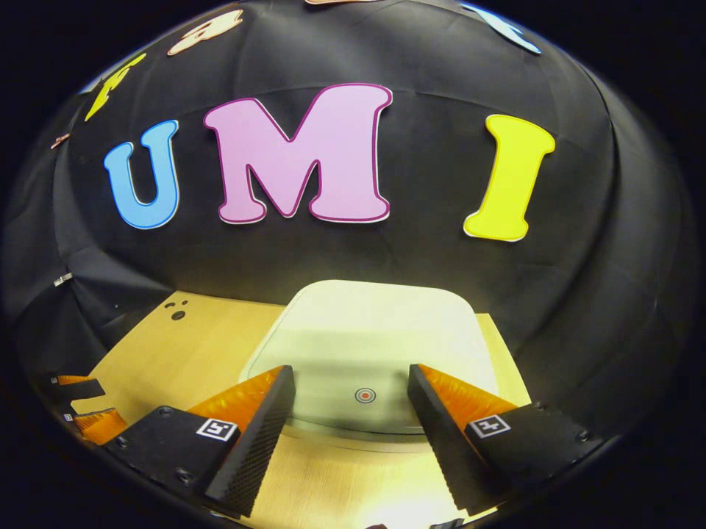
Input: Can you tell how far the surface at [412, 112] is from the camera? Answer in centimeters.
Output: 29.5 centimeters
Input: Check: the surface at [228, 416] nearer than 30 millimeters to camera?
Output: Nope
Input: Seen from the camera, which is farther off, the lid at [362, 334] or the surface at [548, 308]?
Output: The surface at [548, 308]
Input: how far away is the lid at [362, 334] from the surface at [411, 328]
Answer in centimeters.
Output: 4.6 centimeters
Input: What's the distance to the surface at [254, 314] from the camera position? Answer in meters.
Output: 0.629 meters
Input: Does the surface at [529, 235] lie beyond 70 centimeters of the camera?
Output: Nope
